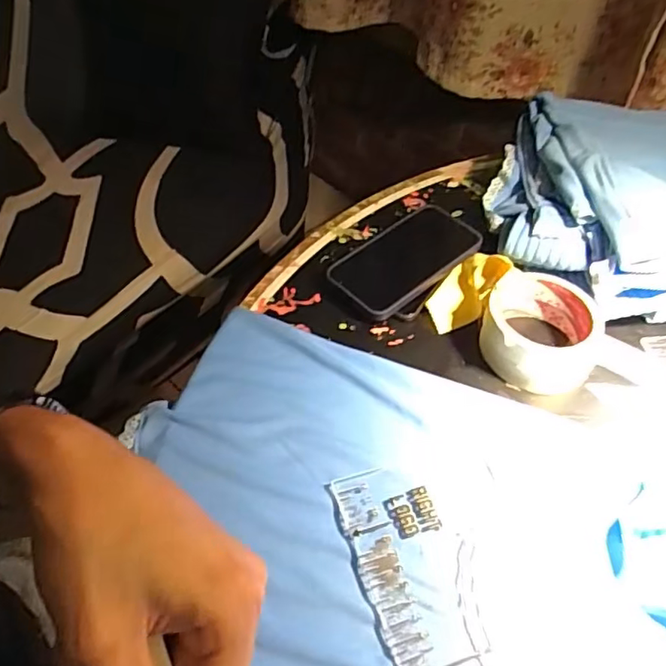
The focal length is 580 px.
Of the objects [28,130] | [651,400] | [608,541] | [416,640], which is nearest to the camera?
[416,640]

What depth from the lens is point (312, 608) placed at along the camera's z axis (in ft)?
1.189

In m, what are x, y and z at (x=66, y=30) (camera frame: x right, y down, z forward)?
(-0.564, -0.640, 1.237)

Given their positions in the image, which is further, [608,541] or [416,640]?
[608,541]

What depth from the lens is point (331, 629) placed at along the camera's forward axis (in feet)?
1.162

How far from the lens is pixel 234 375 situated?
47.5cm

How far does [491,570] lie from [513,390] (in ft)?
0.509

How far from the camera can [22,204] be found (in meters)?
1.071

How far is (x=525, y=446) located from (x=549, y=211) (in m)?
0.226

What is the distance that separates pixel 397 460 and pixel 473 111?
107.4 cm

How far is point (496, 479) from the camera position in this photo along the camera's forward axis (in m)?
0.423

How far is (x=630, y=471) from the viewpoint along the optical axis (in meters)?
0.432

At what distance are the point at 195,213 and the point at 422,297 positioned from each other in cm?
71.4

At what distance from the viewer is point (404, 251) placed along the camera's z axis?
1.801 feet

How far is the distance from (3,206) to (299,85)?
628 millimetres

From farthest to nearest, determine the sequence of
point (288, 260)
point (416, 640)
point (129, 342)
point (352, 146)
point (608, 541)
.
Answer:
point (352, 146), point (129, 342), point (288, 260), point (608, 541), point (416, 640)

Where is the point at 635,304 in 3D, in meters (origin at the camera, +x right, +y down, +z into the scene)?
(0.262, -0.025, 0.506)

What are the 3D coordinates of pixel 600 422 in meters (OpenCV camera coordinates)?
(0.213, 0.071, 0.464)

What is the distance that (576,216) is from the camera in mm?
509

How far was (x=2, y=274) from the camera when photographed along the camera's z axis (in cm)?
95.4

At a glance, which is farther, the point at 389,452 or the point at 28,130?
the point at 28,130

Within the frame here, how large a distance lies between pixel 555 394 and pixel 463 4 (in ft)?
1.940

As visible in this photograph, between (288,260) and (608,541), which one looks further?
(288,260)
